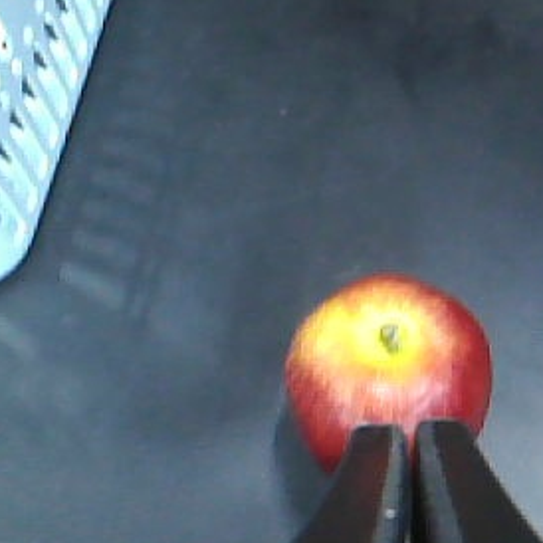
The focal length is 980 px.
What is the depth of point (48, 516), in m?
0.396
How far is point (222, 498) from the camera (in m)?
0.399
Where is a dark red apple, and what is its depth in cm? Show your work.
Position in the image: (389, 351)
Endpoints: (288, 389), (485, 338)
Apparent span = √((485 - 288)² + (389 - 338)²) = 203 px
Real span ≈ 7.4 cm
Depth = focal length × real span / apparent span = 980 × 7.4 / 203 = 35.7 cm
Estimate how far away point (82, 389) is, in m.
0.422
